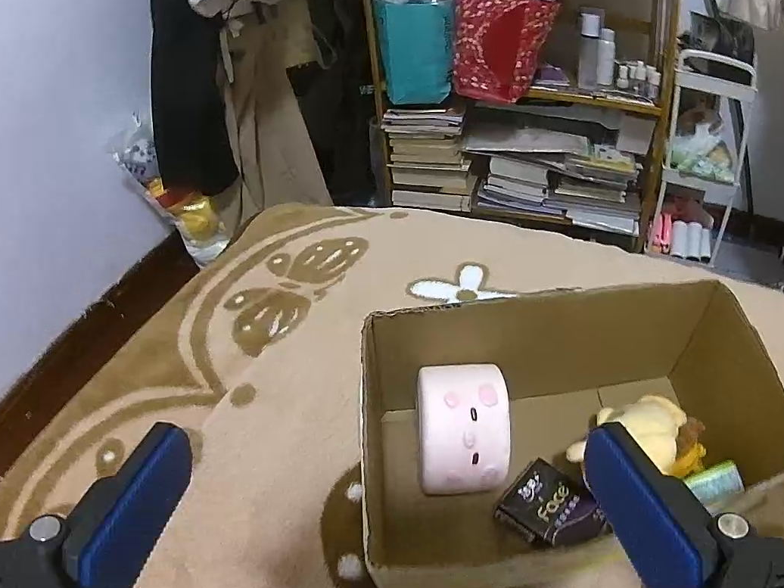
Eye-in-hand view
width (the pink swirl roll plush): 5.2cm
